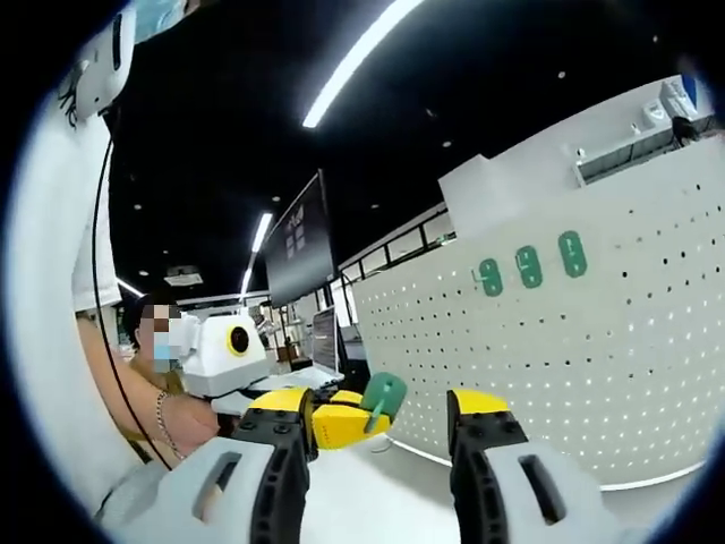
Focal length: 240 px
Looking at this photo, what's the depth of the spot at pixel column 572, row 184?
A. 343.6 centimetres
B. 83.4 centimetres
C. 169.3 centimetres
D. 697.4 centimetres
C.
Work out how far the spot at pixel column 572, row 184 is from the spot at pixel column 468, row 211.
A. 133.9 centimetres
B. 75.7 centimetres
A.
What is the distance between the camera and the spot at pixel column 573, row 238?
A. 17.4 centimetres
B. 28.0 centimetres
A.
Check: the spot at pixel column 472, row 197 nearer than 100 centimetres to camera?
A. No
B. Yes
A.
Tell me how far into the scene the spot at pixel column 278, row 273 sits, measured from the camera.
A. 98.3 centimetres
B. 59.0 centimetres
A.
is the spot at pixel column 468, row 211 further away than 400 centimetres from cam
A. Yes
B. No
B.
